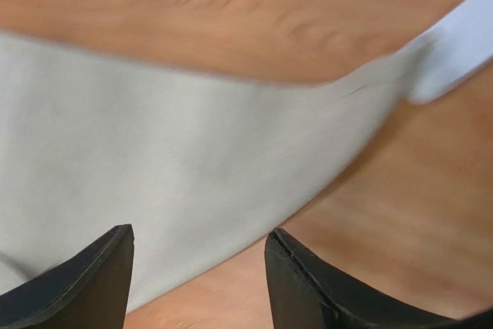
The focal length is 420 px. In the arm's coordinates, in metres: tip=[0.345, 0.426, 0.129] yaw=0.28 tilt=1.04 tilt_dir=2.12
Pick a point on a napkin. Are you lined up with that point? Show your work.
Napkin: pixel (112, 153)
Where the gripper would land if lowered straight down: (277, 235)
Gap right in the picture ≈ -0.120 m
Gap up in the picture ≈ 0.060 m
Picture right, in the arm's axes = (cos(yaw), sin(yaw)) = (cos(0.28), sin(0.28)) = (0.961, 0.276)
Picture up, in the arm's axes = (-sin(yaw), cos(yaw)) = (-0.276, 0.961)
Move = gap right · picture right + gap up · picture up = -0.120 · (0.961, 0.276) + 0.060 · (-0.276, 0.961) = (-0.132, 0.025) m
Goal = tip + move = (0.345, 0.426) + (-0.132, 0.025) = (0.213, 0.451) m
Length of the move = √((-0.132)² + 0.025²) = 0.134 m
Lined up (within 0.02 m)? 0.134 ≥ 0.02, so no
